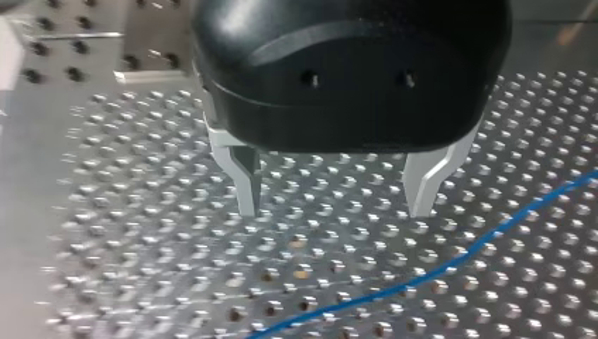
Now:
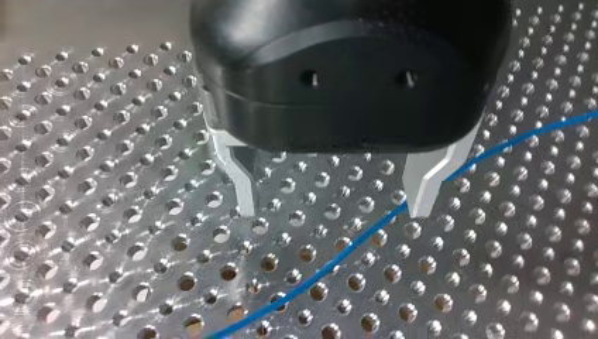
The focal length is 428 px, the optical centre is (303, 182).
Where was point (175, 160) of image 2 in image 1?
[324, 174]
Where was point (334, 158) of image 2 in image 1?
[450, 182]
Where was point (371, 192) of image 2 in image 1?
[482, 211]
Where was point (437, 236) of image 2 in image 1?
[539, 251]
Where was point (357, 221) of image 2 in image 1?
[471, 233]
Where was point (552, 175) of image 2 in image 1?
out of view
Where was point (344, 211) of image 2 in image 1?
[460, 224]
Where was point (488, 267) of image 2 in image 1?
[583, 280]
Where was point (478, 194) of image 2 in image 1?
[573, 220]
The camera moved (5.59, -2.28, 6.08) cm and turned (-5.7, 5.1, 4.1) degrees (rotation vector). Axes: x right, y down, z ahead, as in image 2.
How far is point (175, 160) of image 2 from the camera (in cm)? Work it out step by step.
Match in image 1: (324, 174)
Lens distortion: small
With the camera's turn undone = (324, 174) rotated by (5.7, -5.1, -4.1) degrees = (284, 131)
Parallax in x = 284 − 175 = 109 px
Pixels from centre = 284 − 303 = -19 px
Depth = (focal length × move right − pixels from centre × move ahead) / parallax = (428 × 5.59 − (-19) × 6.08) / 109 = (2392.52 − (-115.52)) / 109 = 2508.04 / 109 = 23.0 cm
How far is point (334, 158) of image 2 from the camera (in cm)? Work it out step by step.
Match in image 1: (450, 182)
Lens distortion: small
With the camera's turn undone = (450, 182) rotated by (5.7, -5.1, -4.1) degrees = (407, 131)
Parallax in x = 407 − 334 = 73 px
Pixels from centre = 407 − 303 = 104 px
Depth = (focal length × move right − pixels from centre × move ahead) / parallax = (428 × 5.59 − 104 × 6.08) / 73 = (2392.52 − 632.32) / 73 = 1760.2 / 73 = 24.1 cm
